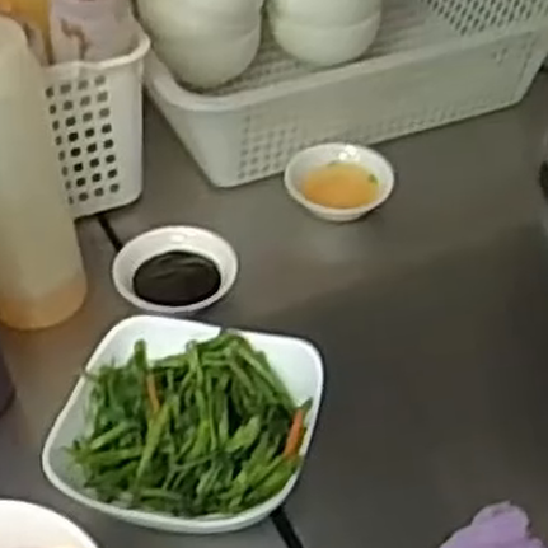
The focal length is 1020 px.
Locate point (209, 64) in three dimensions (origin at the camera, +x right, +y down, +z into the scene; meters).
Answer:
(-0.057, -0.188, 0.931)

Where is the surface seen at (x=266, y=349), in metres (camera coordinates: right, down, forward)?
(-0.005, 0.049, 0.664)

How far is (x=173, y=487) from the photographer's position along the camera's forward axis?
1.992 ft

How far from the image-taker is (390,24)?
1106mm

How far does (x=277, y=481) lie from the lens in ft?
1.945

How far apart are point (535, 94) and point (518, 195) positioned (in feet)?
0.331

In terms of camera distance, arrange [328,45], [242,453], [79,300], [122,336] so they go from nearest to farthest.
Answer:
[242,453], [122,336], [79,300], [328,45]

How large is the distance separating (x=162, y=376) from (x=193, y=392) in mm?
34

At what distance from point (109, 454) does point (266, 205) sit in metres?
0.298

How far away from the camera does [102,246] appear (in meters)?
0.830

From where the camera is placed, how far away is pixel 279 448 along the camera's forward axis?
0.608 meters

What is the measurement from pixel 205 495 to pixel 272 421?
0.059m

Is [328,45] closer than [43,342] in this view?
No

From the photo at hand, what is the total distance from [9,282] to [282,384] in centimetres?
19.7

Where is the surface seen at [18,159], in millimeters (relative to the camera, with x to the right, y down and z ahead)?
(-161, -72, 666)

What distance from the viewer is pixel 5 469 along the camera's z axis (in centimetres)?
71.7

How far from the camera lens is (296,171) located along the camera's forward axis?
871 millimetres

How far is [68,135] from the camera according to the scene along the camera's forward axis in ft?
2.494

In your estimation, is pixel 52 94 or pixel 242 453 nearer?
pixel 242 453

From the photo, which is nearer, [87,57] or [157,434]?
[157,434]

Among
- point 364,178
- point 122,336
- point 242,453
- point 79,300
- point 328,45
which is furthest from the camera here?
point 328,45

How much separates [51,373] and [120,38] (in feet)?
0.807

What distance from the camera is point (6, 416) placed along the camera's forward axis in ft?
2.343
